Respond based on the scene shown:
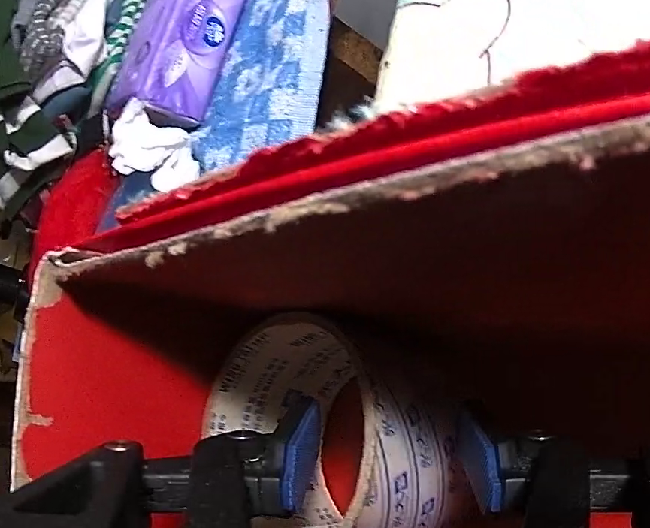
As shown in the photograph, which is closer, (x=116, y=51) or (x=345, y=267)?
(x=345, y=267)

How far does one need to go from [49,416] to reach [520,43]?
0.767 feet

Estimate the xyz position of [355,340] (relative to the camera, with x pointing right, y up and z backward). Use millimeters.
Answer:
(8, -21, -155)

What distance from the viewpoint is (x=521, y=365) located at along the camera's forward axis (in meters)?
0.17

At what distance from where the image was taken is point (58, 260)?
156mm

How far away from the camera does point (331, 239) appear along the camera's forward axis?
8.9cm

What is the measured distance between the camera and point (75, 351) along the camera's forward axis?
6.51 inches

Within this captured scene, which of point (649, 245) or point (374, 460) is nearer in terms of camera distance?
point (649, 245)

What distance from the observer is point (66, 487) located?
7.5 cm

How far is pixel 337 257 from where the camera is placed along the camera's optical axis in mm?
98

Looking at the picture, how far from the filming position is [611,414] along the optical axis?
150 mm

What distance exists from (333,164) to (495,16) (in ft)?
0.67

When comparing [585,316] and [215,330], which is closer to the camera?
[585,316]

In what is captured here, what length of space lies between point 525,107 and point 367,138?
0.075 feet

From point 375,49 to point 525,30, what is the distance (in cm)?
36.8

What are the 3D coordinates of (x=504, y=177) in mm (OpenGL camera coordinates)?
(20, 10, -59)

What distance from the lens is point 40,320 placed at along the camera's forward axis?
15.7cm
